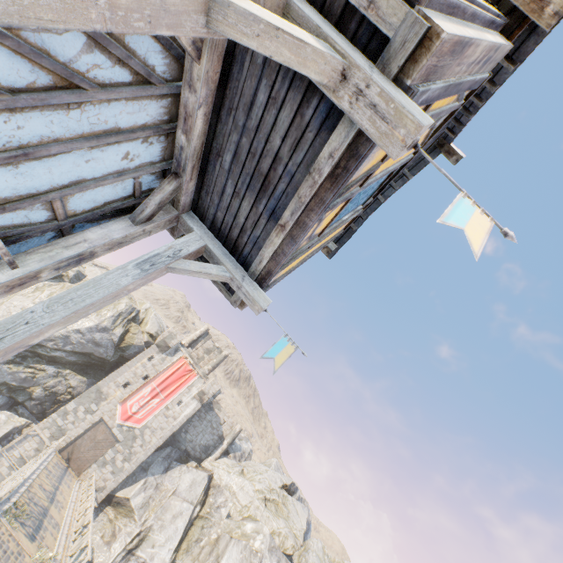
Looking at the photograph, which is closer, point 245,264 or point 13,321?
point 13,321

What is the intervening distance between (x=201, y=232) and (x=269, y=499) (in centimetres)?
3788

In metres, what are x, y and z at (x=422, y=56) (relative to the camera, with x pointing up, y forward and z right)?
(1.36, 1.71, 0.86)

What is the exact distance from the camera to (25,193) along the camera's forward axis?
2619mm

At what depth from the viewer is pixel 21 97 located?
2.02m

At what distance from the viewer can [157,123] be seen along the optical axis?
3.05 meters

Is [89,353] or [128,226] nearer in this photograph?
[128,226]

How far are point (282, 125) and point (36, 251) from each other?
289 centimetres

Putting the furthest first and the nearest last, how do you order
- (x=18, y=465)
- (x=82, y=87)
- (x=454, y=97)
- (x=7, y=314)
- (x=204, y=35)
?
(x=7, y=314) > (x=18, y=465) > (x=454, y=97) > (x=82, y=87) > (x=204, y=35)

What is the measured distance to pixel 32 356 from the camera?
26781mm

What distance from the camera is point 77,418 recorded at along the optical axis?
2689 cm

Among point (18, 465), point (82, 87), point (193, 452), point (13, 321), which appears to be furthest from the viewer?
point (193, 452)

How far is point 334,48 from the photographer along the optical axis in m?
1.76

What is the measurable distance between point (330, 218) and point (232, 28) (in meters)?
2.46

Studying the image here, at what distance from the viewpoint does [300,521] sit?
3194 centimetres

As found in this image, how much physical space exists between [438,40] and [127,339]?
124 feet

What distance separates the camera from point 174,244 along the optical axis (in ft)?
12.2

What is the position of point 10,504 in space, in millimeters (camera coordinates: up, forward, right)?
(-9519, 12016, -11584)

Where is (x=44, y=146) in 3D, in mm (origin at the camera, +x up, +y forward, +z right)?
(1153, 2404, -2025)

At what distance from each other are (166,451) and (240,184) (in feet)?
122

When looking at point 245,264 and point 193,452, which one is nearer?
point 245,264

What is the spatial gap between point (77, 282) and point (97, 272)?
113 inches

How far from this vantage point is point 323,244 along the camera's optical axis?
5.61 meters
